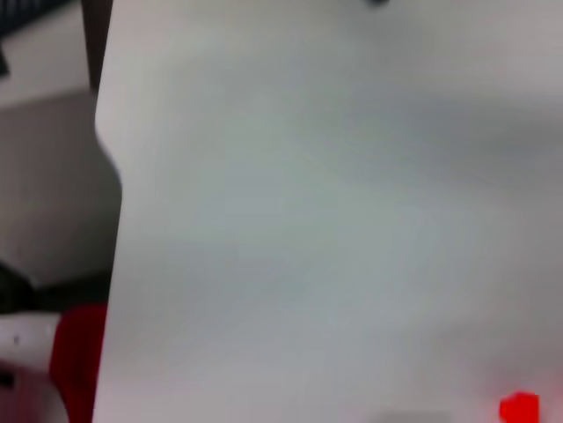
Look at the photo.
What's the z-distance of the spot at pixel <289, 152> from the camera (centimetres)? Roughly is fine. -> about 32 cm
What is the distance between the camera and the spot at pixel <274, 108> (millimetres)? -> about 338 mm
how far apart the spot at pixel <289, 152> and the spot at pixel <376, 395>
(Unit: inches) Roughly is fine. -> about 6 in
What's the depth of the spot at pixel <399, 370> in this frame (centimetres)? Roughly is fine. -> about 26 cm
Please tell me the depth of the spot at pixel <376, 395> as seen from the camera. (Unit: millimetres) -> about 257 mm
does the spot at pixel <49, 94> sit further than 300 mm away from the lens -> yes
